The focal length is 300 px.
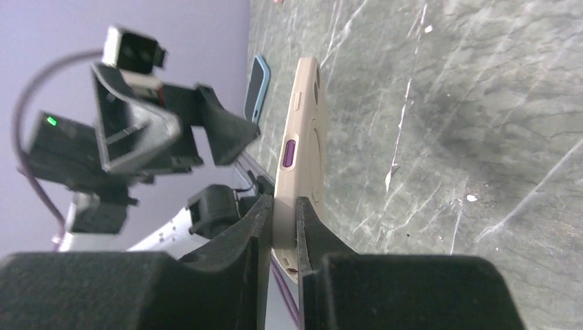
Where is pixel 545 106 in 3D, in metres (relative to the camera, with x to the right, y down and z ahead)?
(0.149, -0.034, 0.177)

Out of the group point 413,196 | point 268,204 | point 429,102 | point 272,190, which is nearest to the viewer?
point 268,204

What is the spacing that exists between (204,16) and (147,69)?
15.86 inches

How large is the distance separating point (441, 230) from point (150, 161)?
0.846ft

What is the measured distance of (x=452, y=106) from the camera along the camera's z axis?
232 millimetres

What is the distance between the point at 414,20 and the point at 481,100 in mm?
98

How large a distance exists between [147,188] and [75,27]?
366 mm

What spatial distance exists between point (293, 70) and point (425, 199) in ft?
1.014

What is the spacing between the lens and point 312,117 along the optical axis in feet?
0.576

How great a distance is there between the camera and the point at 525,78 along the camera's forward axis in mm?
186

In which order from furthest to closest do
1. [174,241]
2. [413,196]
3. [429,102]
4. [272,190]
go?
1. [272,190]
2. [174,241]
3. [413,196]
4. [429,102]

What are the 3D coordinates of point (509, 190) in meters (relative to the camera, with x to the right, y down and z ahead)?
(0.142, 0.018, 0.198)

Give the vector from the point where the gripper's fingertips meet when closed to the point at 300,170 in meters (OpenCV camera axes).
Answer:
(0.008, -0.015, 0.005)

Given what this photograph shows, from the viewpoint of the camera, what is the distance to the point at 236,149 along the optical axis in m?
0.300

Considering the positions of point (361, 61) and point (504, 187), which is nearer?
point (504, 187)

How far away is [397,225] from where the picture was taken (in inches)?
11.50

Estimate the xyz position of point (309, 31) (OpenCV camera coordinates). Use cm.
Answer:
(1.8, -18.8, 42.5)

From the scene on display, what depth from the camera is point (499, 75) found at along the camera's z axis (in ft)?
0.654

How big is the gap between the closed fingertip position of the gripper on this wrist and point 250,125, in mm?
152

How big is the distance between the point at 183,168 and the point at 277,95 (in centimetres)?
28.2

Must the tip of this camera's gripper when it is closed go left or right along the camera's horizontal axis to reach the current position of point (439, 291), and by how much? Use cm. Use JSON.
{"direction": "right", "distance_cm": 2.1}

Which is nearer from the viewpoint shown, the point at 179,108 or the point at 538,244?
the point at 538,244

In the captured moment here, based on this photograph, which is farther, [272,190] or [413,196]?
[272,190]

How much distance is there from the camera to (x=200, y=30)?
665mm

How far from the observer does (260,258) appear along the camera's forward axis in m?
0.091

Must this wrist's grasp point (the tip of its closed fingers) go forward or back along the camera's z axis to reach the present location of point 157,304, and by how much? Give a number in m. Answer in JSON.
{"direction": "back", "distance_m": 0.115}

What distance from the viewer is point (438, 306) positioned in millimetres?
30
